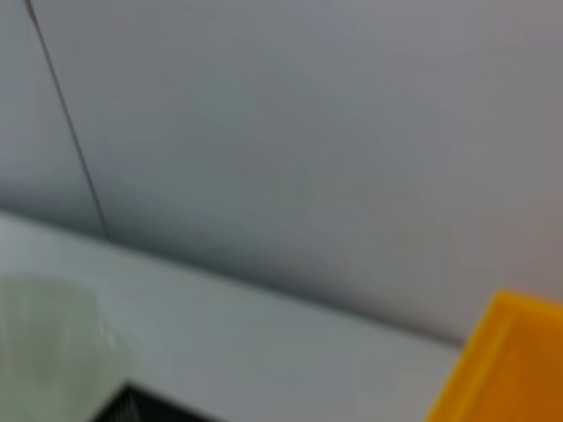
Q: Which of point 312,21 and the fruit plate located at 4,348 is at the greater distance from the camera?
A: The fruit plate located at 4,348 is the farther one.
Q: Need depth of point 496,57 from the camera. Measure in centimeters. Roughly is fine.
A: I'd say 40 centimeters.
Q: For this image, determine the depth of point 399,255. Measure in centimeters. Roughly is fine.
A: Maybe 51 centimeters.
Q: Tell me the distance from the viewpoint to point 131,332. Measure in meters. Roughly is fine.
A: Looks like 0.53 meters.
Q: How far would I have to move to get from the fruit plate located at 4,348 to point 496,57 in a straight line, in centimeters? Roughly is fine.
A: About 36 centimeters, straight-line.
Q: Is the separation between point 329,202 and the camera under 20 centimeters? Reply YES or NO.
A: NO
